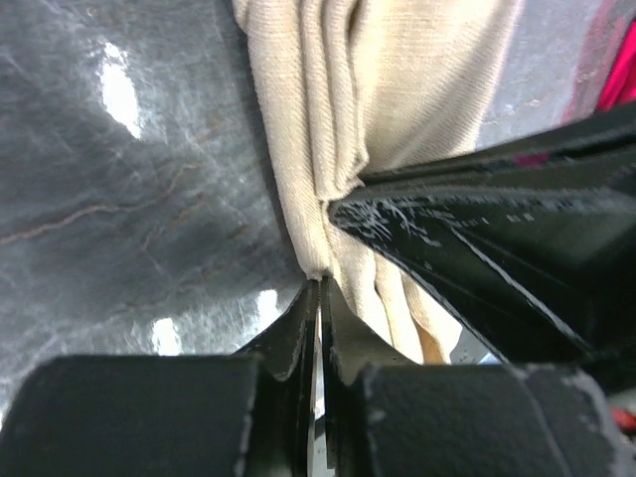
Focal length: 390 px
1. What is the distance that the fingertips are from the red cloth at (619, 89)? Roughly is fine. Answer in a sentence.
The red cloth at (619, 89) is located 30 cm from the end effector's fingertips.
